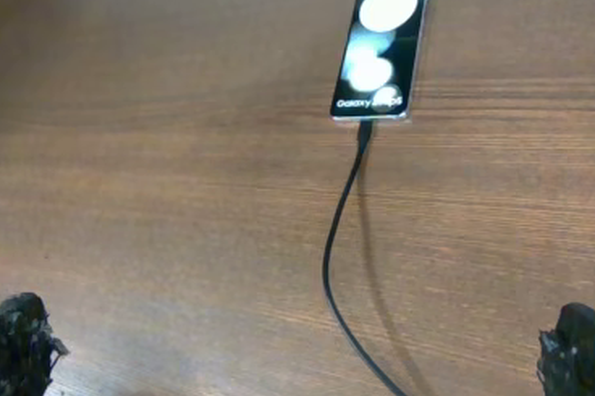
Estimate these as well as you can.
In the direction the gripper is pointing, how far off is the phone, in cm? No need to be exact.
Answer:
around 39 cm
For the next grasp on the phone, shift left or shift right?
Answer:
right
